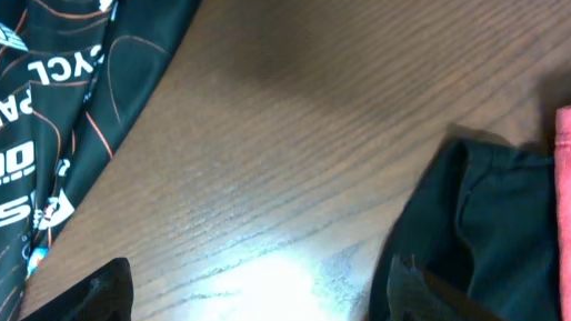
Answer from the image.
[INFO] range the point at [362, 226] to the point at [446, 298] (inches): 5.6
[INFO] depth order the point at [446, 298] vs the point at [529, 243] - farther: point at [529, 243]
[INFO] camera range to the point at [553, 106] (inches): 8.2
